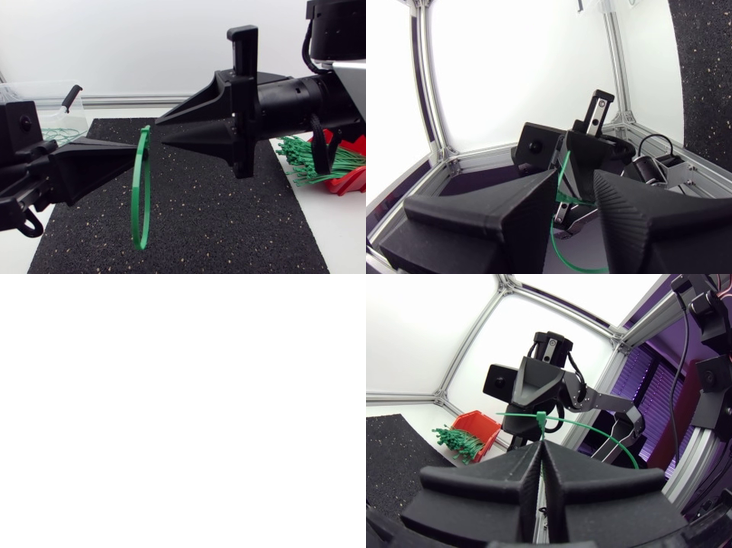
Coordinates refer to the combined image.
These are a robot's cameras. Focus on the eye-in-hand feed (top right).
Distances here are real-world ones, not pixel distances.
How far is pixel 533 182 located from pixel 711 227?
0.07 meters

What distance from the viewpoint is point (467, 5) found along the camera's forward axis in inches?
25.62

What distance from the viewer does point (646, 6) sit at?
43.7 centimetres

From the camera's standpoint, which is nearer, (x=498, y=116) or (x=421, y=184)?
(x=421, y=184)

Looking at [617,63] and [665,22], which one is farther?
[617,63]

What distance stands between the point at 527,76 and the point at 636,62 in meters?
0.39

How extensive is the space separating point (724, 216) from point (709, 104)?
0.39 m

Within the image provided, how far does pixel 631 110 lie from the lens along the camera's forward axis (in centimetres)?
73.7

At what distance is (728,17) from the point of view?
18.9cm

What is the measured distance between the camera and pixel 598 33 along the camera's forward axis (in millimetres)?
703

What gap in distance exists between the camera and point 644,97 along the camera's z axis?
60.8cm

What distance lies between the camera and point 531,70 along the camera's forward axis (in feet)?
2.42

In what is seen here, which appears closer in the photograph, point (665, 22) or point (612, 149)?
point (612, 149)

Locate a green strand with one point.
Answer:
[561,196]

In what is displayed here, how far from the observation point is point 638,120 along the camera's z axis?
0.70 meters

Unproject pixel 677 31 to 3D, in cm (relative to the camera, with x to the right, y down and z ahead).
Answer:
(27.3, -22.6, 33.8)

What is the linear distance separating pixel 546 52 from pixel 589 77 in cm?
18.7

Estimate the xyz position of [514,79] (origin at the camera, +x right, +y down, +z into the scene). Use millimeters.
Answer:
(-134, -213, 743)
